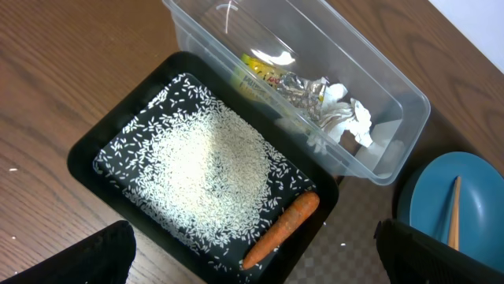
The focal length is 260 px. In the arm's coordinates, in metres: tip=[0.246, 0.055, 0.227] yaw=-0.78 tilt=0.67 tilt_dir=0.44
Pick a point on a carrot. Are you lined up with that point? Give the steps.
Carrot: pixel (300, 210)
Spot straight below the gripper: (202, 199)
Offset right in the picture ≈ 0.119 m
Offset up in the picture ≈ -0.011 m
Picture right, in the arm's axes = (cos(yaw), sin(yaw)) = (cos(-0.78), sin(-0.78)) = (0.711, -0.703)
Picture up, in the arm's axes = (-sin(yaw), cos(yaw)) = (0.703, 0.711)
Move = offset right × picture right + offset up × picture up = 0.119 × (0.711, -0.703) + (-0.011) × (0.703, 0.711) = (0.077, -0.091) m
New position = tip + move = (0.246, 0.055) + (0.077, -0.091) = (0.323, -0.036) m
Distance to move = √(0.077² + (-0.091)²) = 0.119 m
Lined up (within 0.02 m)? 0.119 ≥ 0.02, so no
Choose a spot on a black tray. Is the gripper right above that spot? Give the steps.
Black tray: pixel (183, 63)
Spot straight below the gripper: (202, 199)
Offset right in the picture ≈ -0.033 m
Offset up in the picture ≈ 0.168 m
Picture right, in the arm's axes = (cos(yaw), sin(yaw)) = (cos(-0.78), sin(-0.78)) = (0.711, -0.703)
Picture up, in the arm's axes = (-sin(yaw), cos(yaw)) = (0.703, 0.711)
Move = offset right × picture right + offset up × picture up = -0.033 × (0.711, -0.703) + 0.168 × (0.703, 0.711) = (0.095, 0.143) m
New position = tip + move = (0.246, 0.055) + (0.095, 0.143) = (0.341, 0.198) m
Distance to move = √(0.095² + 0.143²) = 0.172 m
Lined up (within 0.02 m)? 0.172 ≥ 0.02, so no
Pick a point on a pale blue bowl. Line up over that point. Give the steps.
Pale blue bowl: pixel (426, 199)
Spot straight below the gripper: (202, 199)
Offset right in the picture ≈ 0.343 m
Offset up in the picture ≈ 0.000 m
Picture right, in the arm's axes = (cos(yaw), sin(yaw)) = (cos(-0.78), sin(-0.78)) = (0.711, -0.703)
Picture up, in the arm's axes = (-sin(yaw), cos(yaw)) = (0.703, 0.711)
Move = offset right × picture right + offset up × picture up = 0.343 × (0.711, -0.703) + 0.000 × (0.703, 0.711) = (0.244, -0.241) m
New position = tip + move = (0.246, 0.055) + (0.244, -0.241) = (0.490, -0.186) m
Distance to move = √(0.244² + (-0.241)²) = 0.343 m
Lined up before the move (within 0.02 m)? 0.343 ≥ 0.02, so no
